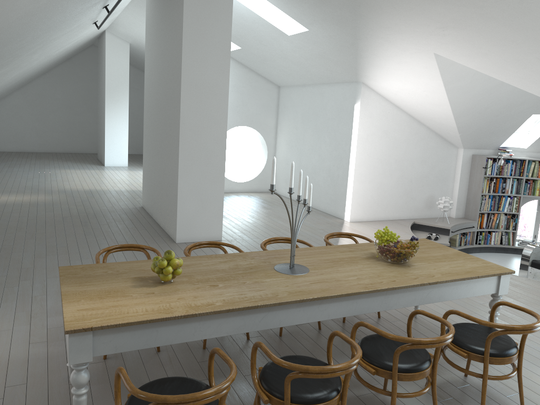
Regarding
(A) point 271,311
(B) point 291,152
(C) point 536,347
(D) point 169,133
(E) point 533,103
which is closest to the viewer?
(A) point 271,311

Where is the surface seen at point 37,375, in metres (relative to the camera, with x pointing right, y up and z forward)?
(-1.65, -1.33, 3.31)

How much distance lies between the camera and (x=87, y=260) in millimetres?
5813

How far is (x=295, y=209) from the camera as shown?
983cm

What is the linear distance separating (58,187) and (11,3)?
24.0 feet

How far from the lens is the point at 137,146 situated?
19.0 metres

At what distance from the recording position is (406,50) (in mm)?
6458

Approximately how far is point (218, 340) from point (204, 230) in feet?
10.1

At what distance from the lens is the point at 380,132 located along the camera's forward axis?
8.87 m

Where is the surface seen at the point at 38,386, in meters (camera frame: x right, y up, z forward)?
(-1.58, -1.35, 3.19)

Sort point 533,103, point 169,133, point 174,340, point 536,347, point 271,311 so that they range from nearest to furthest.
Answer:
point 174,340, point 271,311, point 536,347, point 169,133, point 533,103

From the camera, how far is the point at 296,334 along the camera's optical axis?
419cm

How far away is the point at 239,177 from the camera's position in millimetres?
14113

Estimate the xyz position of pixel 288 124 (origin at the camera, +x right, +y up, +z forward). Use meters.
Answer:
(0.44, 1.51, 11.07)

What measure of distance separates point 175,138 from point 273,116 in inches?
201

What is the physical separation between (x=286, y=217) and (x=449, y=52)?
4280 mm

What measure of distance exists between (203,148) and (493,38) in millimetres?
3923

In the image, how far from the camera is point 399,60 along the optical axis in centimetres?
687

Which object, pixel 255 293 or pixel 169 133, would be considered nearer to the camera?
pixel 255 293

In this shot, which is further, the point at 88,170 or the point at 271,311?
the point at 88,170

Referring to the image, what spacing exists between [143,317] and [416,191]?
789cm

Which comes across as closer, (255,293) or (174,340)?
(174,340)

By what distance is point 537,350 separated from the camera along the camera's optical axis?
4.17m
